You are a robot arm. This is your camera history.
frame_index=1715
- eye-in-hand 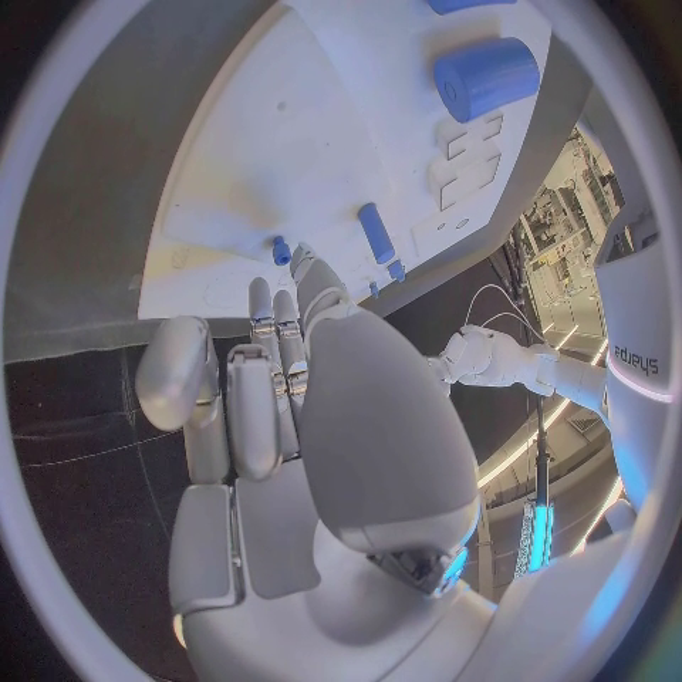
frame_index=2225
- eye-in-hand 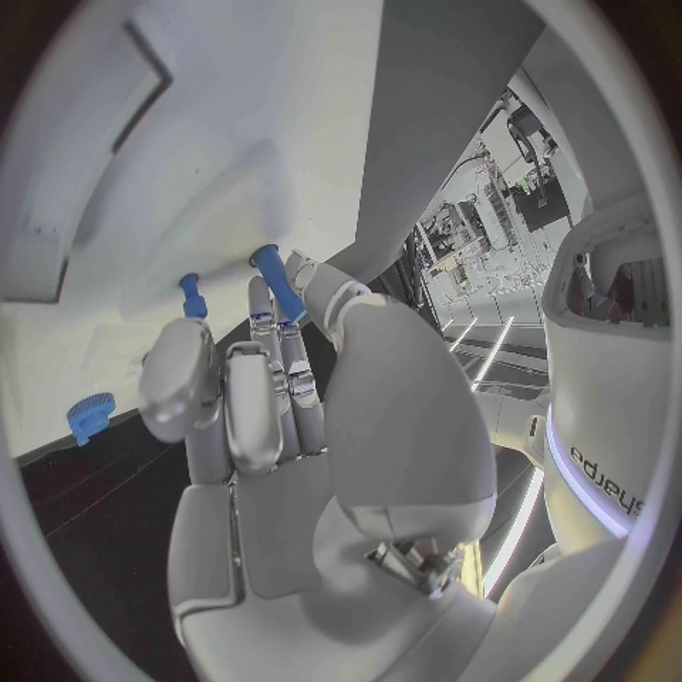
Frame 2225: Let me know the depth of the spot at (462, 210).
2.387 m.

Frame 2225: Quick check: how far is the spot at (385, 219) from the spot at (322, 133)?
Straight line: 0.167 m.

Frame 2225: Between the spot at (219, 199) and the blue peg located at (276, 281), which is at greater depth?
I think the blue peg located at (276, 281).

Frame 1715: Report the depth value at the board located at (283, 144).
Roughly 0.081 m.

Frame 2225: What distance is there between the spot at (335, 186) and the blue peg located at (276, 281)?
Looks like 0.064 m.

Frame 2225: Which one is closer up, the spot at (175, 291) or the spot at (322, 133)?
The spot at (322, 133) is the nearer one.

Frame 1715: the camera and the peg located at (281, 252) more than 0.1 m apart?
Yes

